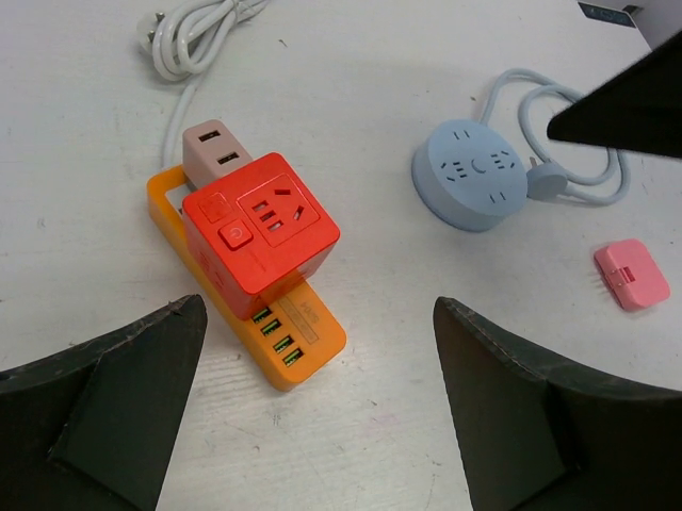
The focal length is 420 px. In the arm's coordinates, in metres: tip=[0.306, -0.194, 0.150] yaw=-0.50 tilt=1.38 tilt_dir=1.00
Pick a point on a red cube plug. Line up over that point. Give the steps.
Red cube plug: pixel (261, 234)
Going straight down, the gripper lands at: (253, 379)
Gap right in the image ≈ -0.017 m
Gap up in the image ≈ 0.050 m
Image right, in the arm's axes = (cos(yaw), sin(yaw)) = (cos(-0.50), sin(-0.50)) = (0.878, -0.479)
Image up, in the arm's axes = (-sin(yaw), cos(yaw)) = (0.479, 0.878)
Move = gap right * image right + gap up * image up = -0.017 * (0.878, -0.479) + 0.050 * (0.479, 0.878) = (0.009, 0.052) m
New position = tip + move = (0.306, -0.194) + (0.009, 0.052) = (0.315, -0.142) m
Length of the move = sqrt(0.009^2 + 0.052^2) = 0.053 m
Already lined up (within 0.02 m)? 0.053 >= 0.02, so no
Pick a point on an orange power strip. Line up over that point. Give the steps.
Orange power strip: pixel (294, 335)
Going straight down, the gripper lands at: (253, 379)
Gap right in the image ≈ 0.017 m
Gap up in the image ≈ 0.021 m
Image right, in the arm's axes = (cos(yaw), sin(yaw)) = (cos(-0.50), sin(-0.50)) = (0.878, -0.479)
Image up, in the arm's axes = (-sin(yaw), cos(yaw)) = (0.479, 0.878)
Move = gap right * image right + gap up * image up = 0.017 * (0.878, -0.479) + 0.021 * (0.479, 0.878) = (0.025, 0.010) m
New position = tip + move = (0.306, -0.194) + (0.025, 0.010) = (0.331, -0.184) m
Length of the move = sqrt(0.025^2 + 0.010^2) = 0.027 m
Already lined up (within 0.02 m)? 0.027 >= 0.02, so no
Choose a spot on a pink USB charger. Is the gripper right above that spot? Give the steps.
Pink USB charger: pixel (631, 272)
Going straight down, the gripper lands at: (253, 379)
Gap right in the image ≈ 0.336 m
Gap up in the image ≈ 0.114 m
Image right, in the arm's axes = (cos(yaw), sin(yaw)) = (cos(-0.50), sin(-0.50)) = (0.878, -0.479)
Image up, in the arm's axes = (-sin(yaw), cos(yaw)) = (0.479, 0.878)
Move = gap right * image right + gap up * image up = 0.336 * (0.878, -0.479) + 0.114 * (0.479, 0.878) = (0.350, -0.061) m
New position = tip + move = (0.306, -0.194) + (0.350, -0.061) = (0.656, -0.255) m
Length of the move = sqrt(0.350^2 + (-0.061)^2) = 0.355 m
Lined up (within 0.02 m)? 0.355 >= 0.02, so no
